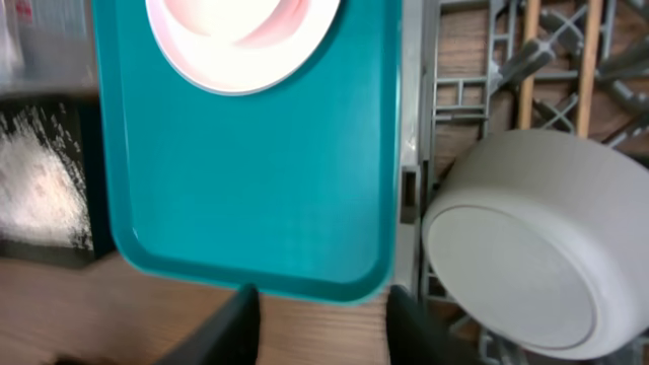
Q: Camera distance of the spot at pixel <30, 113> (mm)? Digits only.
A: 392
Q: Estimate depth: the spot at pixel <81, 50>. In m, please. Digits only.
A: 0.335
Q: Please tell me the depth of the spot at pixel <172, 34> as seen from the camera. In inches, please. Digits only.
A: 11.6
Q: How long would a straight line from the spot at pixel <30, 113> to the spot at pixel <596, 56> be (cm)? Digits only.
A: 55.4
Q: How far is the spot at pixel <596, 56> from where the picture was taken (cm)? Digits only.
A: 20.1
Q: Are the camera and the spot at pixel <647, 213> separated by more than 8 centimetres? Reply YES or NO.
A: YES.
